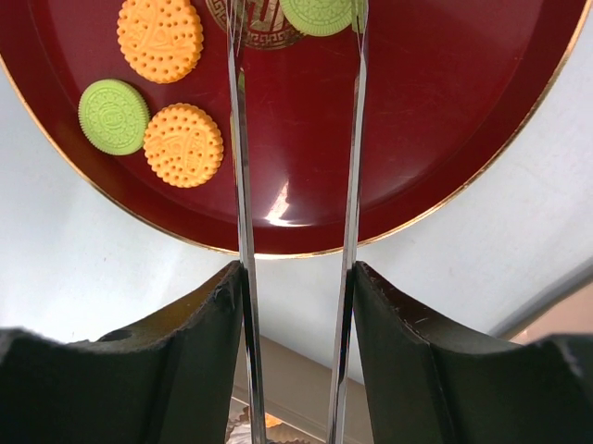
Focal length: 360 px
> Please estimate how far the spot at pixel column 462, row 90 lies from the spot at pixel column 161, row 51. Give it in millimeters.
165 millimeters.
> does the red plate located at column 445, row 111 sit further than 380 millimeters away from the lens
No.
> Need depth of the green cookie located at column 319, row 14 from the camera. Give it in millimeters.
180 millimeters.
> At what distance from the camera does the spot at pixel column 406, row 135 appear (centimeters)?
20.5 centimeters.
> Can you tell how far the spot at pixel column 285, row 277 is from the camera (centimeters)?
24.7 centimeters.
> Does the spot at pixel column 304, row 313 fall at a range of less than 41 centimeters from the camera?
Yes.
